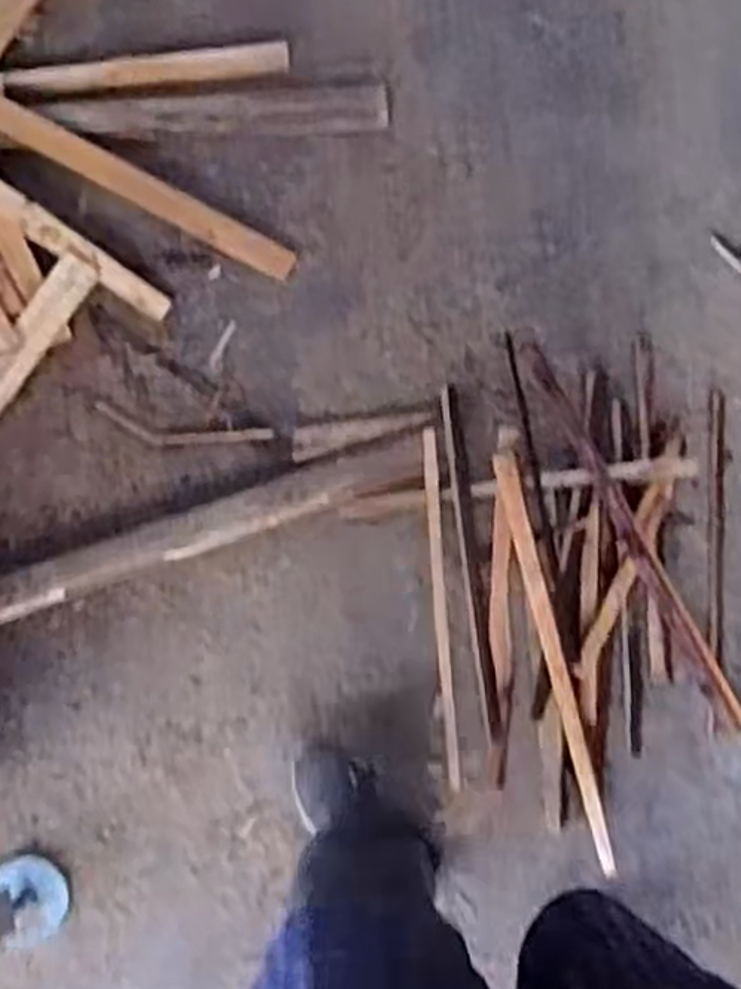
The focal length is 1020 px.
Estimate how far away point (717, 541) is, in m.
1.446
